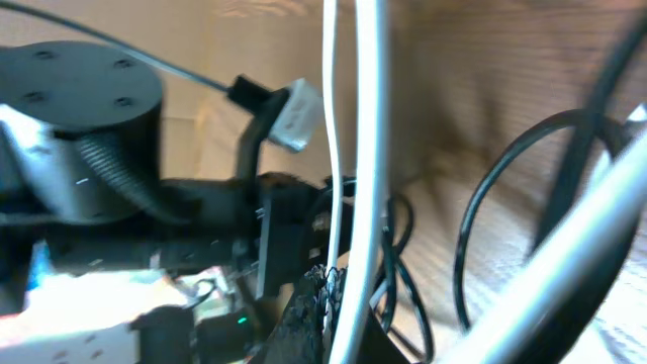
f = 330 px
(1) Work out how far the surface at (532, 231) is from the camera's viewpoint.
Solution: 161 millimeters
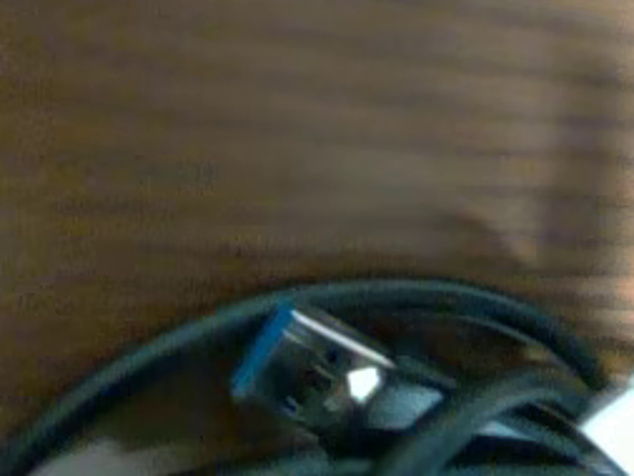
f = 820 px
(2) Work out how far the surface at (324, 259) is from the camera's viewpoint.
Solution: 91 millimeters
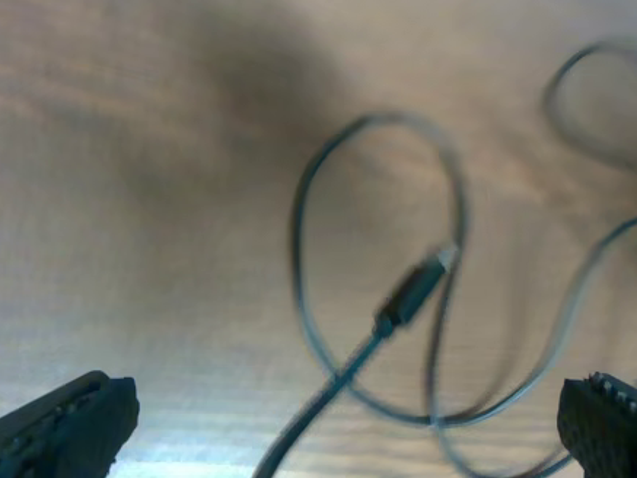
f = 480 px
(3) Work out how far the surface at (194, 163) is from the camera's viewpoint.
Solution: 267 millimeters
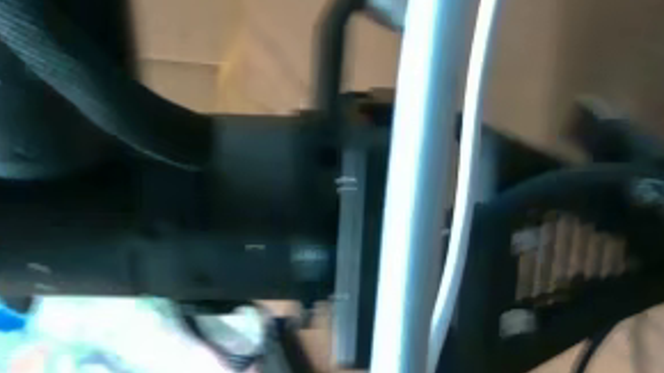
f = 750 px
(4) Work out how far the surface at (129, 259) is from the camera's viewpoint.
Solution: 198 millimeters
